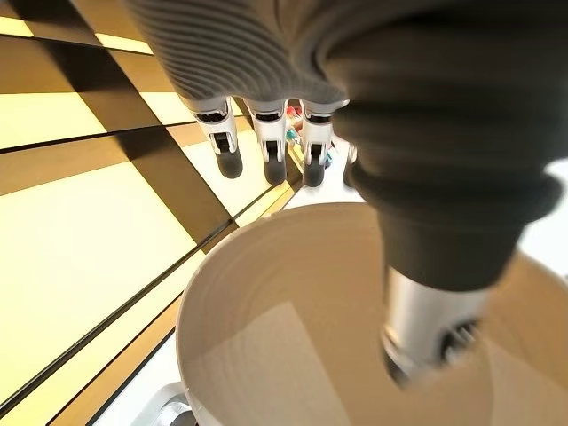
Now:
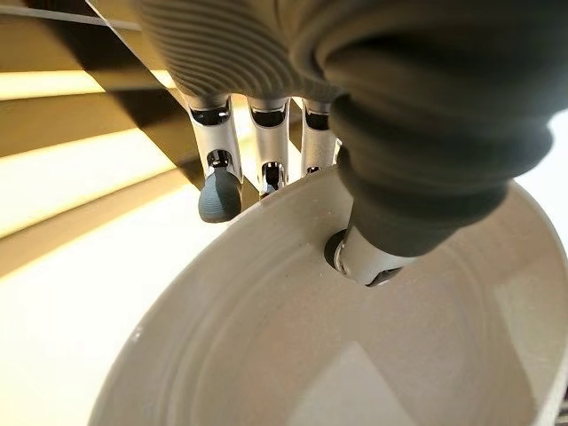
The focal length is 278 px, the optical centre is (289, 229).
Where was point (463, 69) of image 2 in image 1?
on the gripper
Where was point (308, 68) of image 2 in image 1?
on the gripper
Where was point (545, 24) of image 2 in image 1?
on the gripper
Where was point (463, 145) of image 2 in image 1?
on the gripper
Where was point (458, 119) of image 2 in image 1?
on the gripper
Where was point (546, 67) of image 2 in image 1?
on the gripper
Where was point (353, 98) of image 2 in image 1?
on the gripper
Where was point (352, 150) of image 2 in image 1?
on the gripper
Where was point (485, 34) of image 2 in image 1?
on the gripper
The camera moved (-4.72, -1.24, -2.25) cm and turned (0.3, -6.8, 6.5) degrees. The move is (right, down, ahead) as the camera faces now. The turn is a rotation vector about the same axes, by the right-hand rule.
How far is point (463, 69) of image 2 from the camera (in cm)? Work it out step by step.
Match in image 1: it moves with the camera, so can't triangulate
Estimated depth ≈ 4.5 cm
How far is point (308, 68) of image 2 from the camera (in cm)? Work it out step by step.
Match in image 1: it moves with the camera, so can't triangulate
Estimated depth ≈ 6.4 cm
